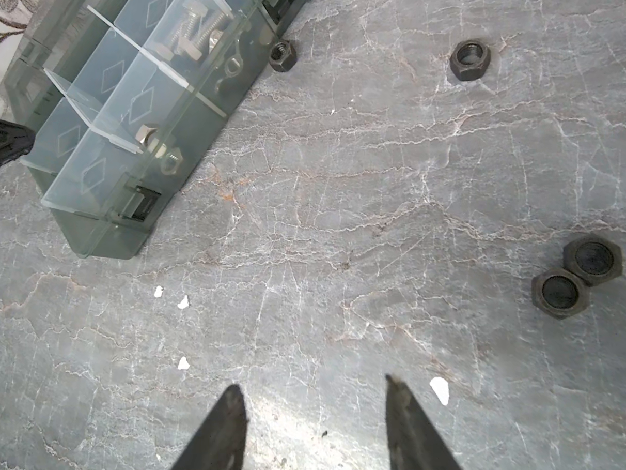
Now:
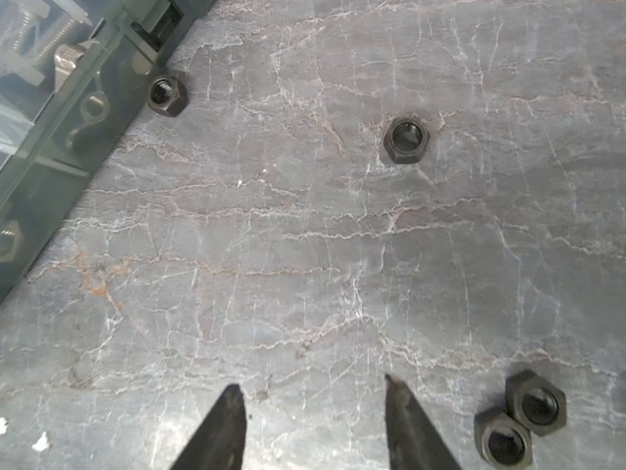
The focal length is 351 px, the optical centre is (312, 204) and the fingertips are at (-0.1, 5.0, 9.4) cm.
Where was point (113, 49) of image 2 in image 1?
[249, 18]
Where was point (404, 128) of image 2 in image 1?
[467, 49]
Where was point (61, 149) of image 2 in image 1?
[211, 92]
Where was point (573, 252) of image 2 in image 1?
out of view
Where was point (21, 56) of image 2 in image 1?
[190, 41]
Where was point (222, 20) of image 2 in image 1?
[324, 0]
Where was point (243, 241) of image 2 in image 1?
[333, 153]
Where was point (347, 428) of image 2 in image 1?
[414, 291]
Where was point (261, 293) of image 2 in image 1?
[346, 190]
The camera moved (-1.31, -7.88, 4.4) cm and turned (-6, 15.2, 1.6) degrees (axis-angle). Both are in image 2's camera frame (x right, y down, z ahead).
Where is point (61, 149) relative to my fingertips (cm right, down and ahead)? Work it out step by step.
Match in image 1: (211, 92)
Lens distortion: small
With the camera's turn undone = (211, 92) rotated by (6, -15.2, -1.6) degrees = (87, 37)
Shift in y = 37 − 149 = -112 px
Pixels from centre = 37 − 204 = -167 px
Depth = (focal length × move down − pixels from centre × move ahead) ÷ shift = (351 × (-7.88) − (-167) × 4.4) ÷ (-112) = (-2765.88 − (-734.8)) ÷ (-112) = -2031.08 ÷ (-112) = 18.1 cm
Right of the camera ≈ -13.0 cm
Down from the camera ≈ -2.7 cm
Offset = (right, down, depth) − fingertips = (-13.0, -2.7, 18.1) − (-0.1, 5.0, 9.4) = (-12.9, -7.7, 8.7) cm
Between the fingers? no
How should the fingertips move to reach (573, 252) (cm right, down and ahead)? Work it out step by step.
Match in image 1: out of view, so can't triangulate
Depth ≈ 16.7 cm
Right of the camera ≈ 12.3 cm
Down from the camera ≈ 2.1 cm
Offset = (right, down, depth) − fingertips = (12.3, 2.1, 16.7) − (-0.1, 5.0, 9.4) = (12.4, -2.9, 7.3) cm
Between the fingers? no
